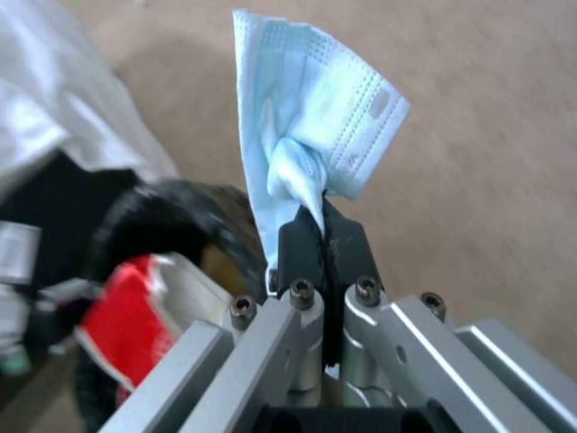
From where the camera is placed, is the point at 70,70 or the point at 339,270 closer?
the point at 339,270

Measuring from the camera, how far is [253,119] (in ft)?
0.395

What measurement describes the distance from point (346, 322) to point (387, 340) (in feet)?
0.045

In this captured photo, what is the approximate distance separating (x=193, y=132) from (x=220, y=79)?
22.9 cm

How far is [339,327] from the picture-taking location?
0.321 feet

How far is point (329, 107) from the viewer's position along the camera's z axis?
11.8 centimetres

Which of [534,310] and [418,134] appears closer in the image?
[534,310]

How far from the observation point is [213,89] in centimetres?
113.6

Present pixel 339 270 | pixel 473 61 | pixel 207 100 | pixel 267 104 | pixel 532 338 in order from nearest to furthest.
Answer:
pixel 339 270, pixel 267 104, pixel 532 338, pixel 473 61, pixel 207 100

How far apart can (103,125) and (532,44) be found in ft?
3.057

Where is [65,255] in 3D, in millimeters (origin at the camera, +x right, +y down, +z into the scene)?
(-492, 59, 647)

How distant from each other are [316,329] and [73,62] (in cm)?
68.3

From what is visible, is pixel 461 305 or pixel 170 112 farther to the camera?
pixel 170 112

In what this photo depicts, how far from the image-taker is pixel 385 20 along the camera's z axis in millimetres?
924

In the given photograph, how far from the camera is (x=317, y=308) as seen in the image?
0.090 meters

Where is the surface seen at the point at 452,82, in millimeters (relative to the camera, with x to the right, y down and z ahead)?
(397, -247, 696)

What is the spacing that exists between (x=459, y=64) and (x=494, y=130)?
0.630 ft

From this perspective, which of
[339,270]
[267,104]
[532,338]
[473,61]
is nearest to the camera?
[339,270]

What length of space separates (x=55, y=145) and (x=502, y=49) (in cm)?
96.4

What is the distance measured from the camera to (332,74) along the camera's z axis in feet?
0.376

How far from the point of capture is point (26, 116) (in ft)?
1.588

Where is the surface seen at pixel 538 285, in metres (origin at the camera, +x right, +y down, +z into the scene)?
(0.383, 0.076, 0.442)

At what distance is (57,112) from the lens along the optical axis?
0.515m
